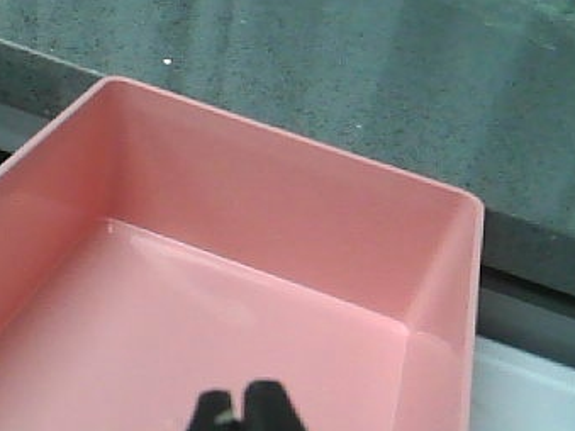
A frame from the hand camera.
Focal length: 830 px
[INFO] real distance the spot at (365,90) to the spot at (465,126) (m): 0.074
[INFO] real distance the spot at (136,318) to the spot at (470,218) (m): 0.197
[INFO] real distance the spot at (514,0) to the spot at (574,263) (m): 0.458
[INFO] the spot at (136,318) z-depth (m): 0.469
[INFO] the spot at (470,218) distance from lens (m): 0.473
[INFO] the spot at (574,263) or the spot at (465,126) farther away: spot at (465,126)
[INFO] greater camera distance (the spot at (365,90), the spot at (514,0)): spot at (514,0)
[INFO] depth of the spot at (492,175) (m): 0.528
